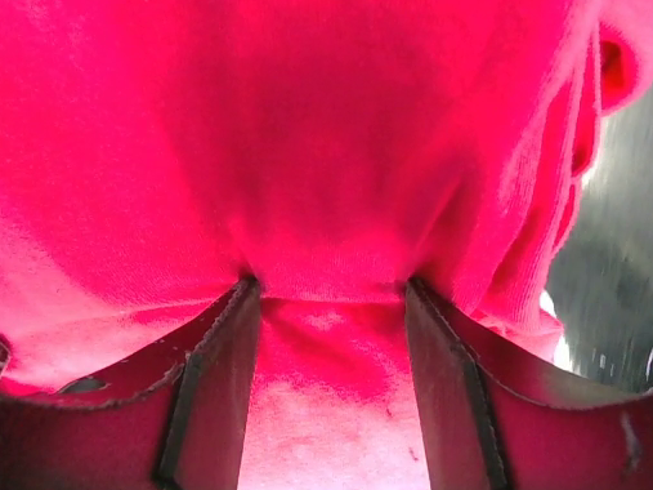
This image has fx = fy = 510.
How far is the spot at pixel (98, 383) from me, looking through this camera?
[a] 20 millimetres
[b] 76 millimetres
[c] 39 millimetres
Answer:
[b]
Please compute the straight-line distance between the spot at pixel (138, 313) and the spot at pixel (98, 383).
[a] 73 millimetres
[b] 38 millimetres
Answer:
[a]
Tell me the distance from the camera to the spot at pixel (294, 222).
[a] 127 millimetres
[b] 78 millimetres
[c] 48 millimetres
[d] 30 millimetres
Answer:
[a]
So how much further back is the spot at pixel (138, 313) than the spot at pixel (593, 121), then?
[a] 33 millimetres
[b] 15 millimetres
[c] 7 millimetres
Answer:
[a]
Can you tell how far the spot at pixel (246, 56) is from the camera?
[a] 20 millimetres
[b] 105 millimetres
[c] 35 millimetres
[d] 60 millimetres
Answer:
[b]
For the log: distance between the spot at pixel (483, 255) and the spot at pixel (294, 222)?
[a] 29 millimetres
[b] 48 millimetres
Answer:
[b]
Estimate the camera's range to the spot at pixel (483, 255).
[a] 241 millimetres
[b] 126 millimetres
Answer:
[b]
